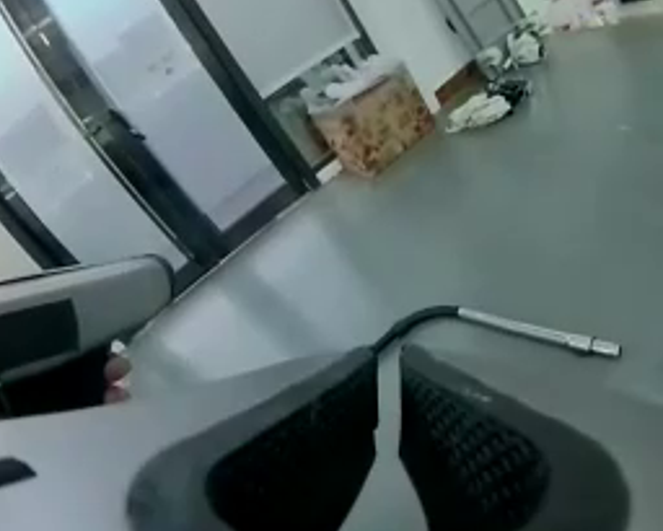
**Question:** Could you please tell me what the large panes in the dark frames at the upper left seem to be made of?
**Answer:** They seem to be made of glass.

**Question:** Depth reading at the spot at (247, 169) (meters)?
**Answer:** 2.56

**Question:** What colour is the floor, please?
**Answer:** Greyish green

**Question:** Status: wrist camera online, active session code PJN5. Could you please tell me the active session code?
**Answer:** The active session code is PJN5.

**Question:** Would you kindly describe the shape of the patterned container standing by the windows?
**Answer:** It has a boxy, rectangular shape.

